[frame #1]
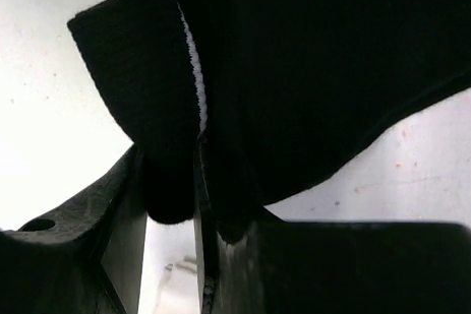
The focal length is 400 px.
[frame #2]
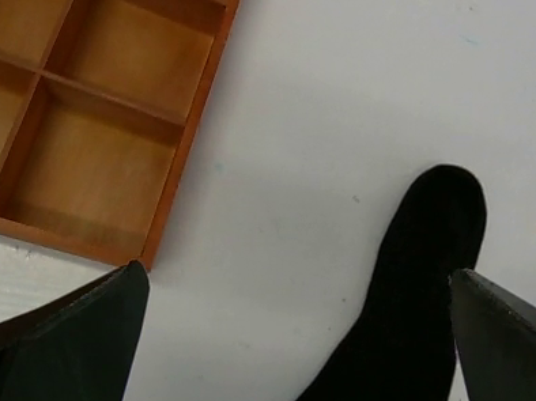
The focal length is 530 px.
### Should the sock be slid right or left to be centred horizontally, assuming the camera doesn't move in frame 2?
Left

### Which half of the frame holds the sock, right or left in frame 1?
Right

